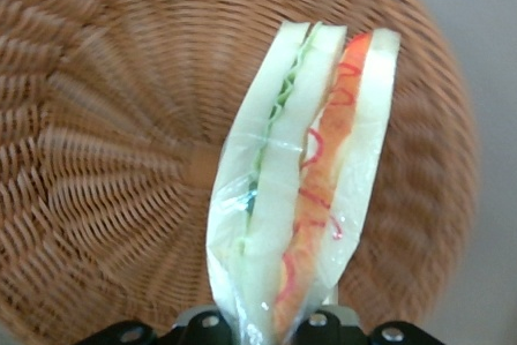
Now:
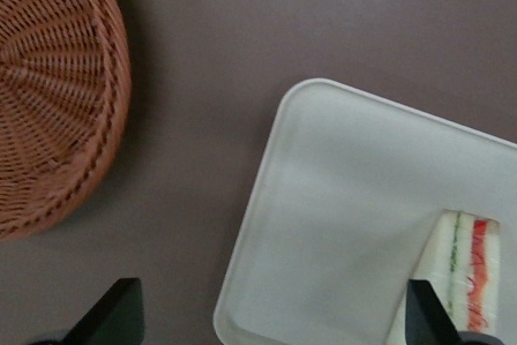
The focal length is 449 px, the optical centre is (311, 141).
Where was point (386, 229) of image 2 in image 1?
out of view
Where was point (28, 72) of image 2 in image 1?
hidden
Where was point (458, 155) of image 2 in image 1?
out of view
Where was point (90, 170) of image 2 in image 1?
hidden
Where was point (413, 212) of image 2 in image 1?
out of view
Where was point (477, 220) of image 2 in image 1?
out of view
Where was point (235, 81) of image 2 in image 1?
out of view
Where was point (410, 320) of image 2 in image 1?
on the gripper
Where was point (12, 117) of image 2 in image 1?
hidden
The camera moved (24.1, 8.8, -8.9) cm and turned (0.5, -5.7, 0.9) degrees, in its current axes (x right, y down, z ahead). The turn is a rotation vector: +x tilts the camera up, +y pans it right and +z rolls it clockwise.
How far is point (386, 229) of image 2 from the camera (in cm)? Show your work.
In image 1: out of view, so can't triangulate
Estimated depth ≈ 38.4 cm
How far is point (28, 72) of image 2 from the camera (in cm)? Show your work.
In image 1: hidden, so can't triangulate
Estimated depth ≈ 36.9 cm
